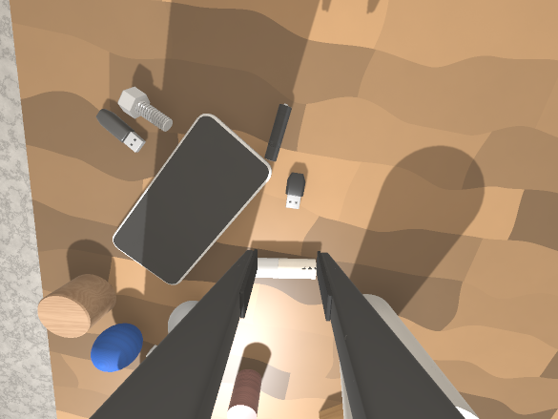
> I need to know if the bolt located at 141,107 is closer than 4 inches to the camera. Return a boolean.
false
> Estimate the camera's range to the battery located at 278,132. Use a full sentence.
Looking through the camera, the battery located at 278,132 is about 7.4 inches away.
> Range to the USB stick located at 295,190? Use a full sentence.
The camera is separated from the USB stick located at 295,190 by 7.9 inches.
